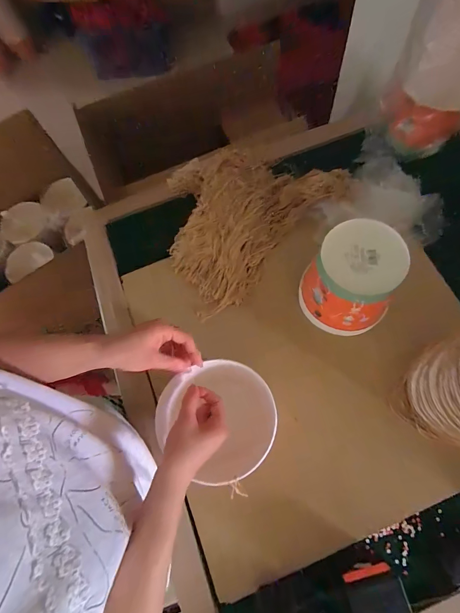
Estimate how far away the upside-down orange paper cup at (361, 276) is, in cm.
53.1
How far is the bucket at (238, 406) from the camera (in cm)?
48.3
